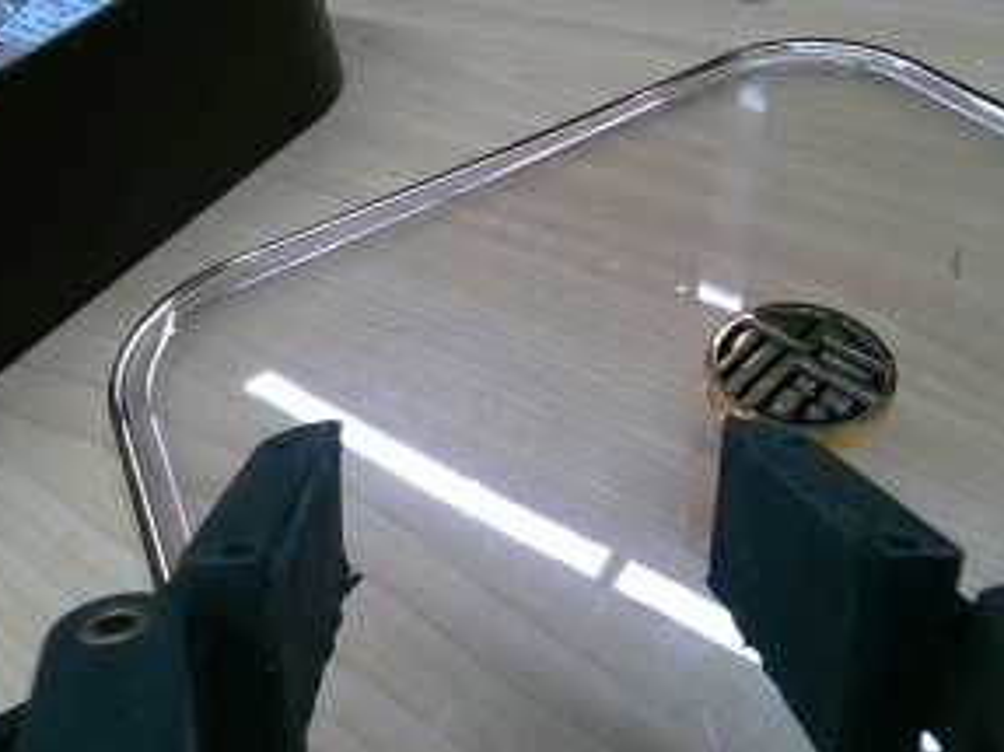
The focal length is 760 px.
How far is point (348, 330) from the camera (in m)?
0.202
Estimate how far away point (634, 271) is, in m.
0.201
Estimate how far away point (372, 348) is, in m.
0.196
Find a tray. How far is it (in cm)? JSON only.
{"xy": [488, 320], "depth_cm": 19.8}
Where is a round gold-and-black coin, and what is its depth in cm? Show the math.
Location: (802, 369)
Edges: (713, 344), (891, 394)
Size in the image = √((891 − 713)² + (394 − 344)²) = 185 px
True size ≈ 3.2 cm
Depth = focal length × true size / size in the image = 760 × 3.2 / 185 = 13.1 cm
